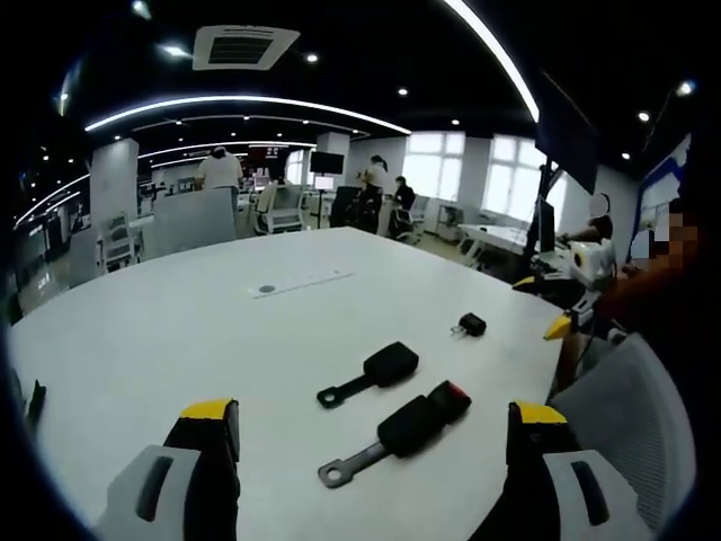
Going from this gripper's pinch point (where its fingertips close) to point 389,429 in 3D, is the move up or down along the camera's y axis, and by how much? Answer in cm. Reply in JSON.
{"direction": "down", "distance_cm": 9.8}

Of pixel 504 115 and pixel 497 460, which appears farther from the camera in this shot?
pixel 504 115

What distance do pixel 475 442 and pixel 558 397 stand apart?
16.9cm

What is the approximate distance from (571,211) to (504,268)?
1.991m

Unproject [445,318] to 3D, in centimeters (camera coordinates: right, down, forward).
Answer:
(16.3, 6.7, 51.4)

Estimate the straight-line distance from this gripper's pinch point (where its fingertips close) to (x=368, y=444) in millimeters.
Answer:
171

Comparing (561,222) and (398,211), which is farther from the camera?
(398,211)

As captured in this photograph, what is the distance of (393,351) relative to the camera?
0.353m

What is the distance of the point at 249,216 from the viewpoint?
2631mm

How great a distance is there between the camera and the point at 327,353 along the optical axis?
14.84 inches

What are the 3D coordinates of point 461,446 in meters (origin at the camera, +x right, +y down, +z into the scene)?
(0.109, 0.195, 0.232)

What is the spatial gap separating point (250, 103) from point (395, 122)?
3313 millimetres

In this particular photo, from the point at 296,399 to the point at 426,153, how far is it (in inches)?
215.94

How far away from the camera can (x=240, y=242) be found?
920 millimetres

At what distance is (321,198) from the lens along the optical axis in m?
3.653

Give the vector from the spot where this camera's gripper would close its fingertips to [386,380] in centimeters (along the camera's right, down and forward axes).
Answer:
(1.7, 7.2, 20.4)

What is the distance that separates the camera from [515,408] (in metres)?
0.085

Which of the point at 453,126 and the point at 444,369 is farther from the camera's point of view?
the point at 453,126

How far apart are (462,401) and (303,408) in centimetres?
20.6

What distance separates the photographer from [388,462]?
214mm

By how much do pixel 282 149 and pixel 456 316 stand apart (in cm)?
389.3

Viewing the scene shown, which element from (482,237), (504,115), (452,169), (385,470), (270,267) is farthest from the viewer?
(452,169)

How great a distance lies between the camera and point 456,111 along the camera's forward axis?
3341 mm

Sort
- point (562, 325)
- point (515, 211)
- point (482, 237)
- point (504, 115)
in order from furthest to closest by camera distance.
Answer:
point (515, 211) → point (504, 115) → point (482, 237) → point (562, 325)

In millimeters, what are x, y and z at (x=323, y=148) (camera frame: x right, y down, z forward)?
(-1317, -3793, 5564)

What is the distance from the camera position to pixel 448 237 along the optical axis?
4.483 m

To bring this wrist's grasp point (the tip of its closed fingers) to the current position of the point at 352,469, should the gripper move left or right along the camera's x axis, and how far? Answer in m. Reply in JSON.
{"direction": "left", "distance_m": 0.025}
